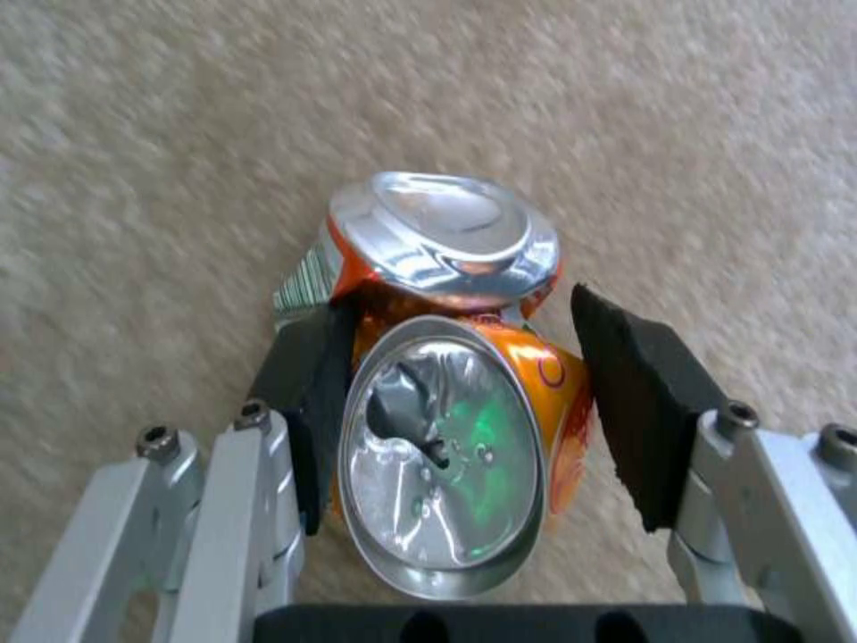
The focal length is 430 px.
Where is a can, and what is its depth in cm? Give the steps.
Location: (445, 474)
Edges: (347, 399), (551, 507)
Size in the image = √((551 − 347)² + (507 − 399)²) = 231 px
Physical size ≈ 5.7 cm
Depth = focal length × physical size / size in the image = 430 × 5.7 / 231 = 10.6 cm
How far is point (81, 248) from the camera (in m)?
0.12
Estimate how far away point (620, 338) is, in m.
0.11
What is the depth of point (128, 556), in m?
0.07
